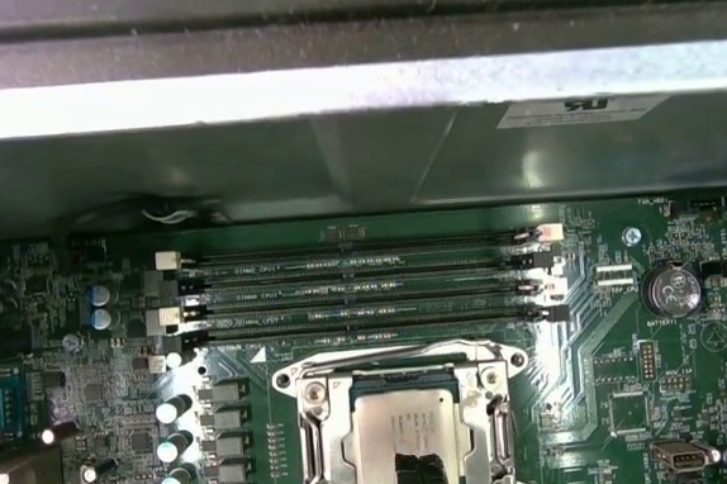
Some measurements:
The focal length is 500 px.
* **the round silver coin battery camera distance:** 20.0 cm
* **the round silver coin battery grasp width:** 2.3 cm
